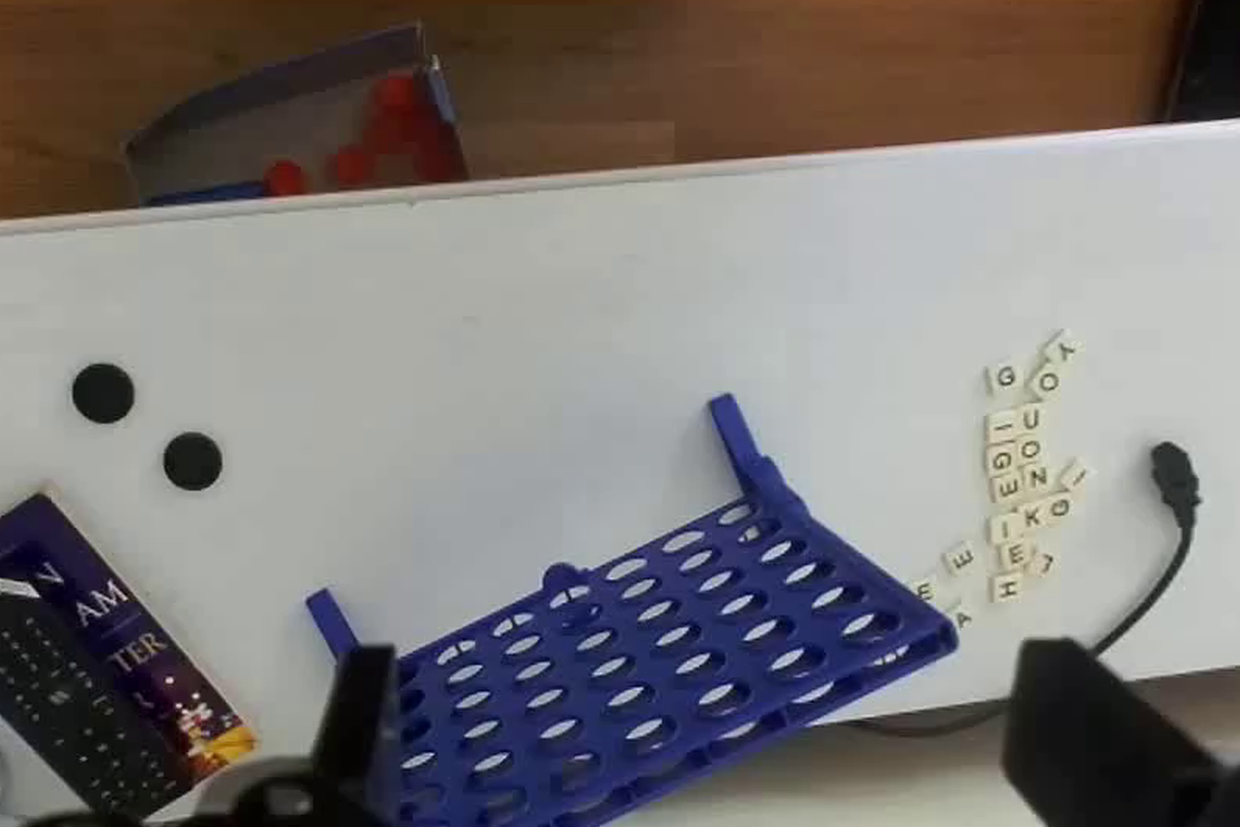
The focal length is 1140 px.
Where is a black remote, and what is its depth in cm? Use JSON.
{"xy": [13, 647], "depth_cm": 60.0}
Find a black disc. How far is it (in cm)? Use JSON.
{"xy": [193, 460], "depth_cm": 63.6}
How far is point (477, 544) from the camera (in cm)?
67.5
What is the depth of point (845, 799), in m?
0.75
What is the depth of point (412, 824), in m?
0.51
